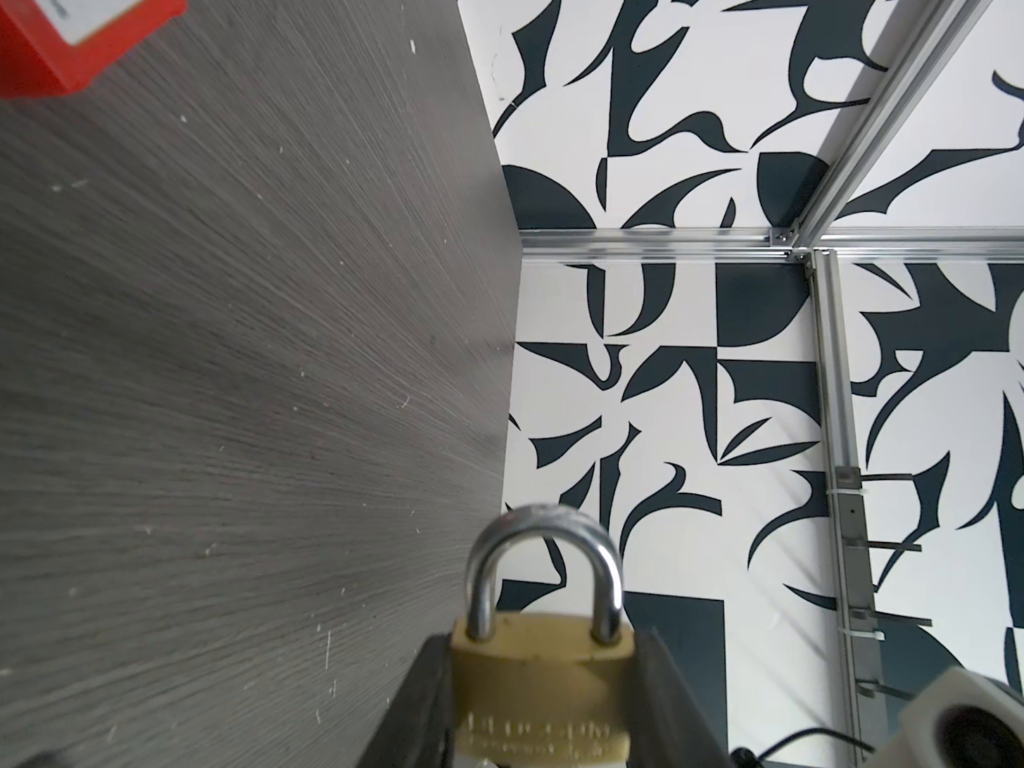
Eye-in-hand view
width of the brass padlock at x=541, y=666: 3.4 cm.
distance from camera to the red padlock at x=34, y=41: 9.0 cm.
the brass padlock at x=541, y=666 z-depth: 8.6 cm.
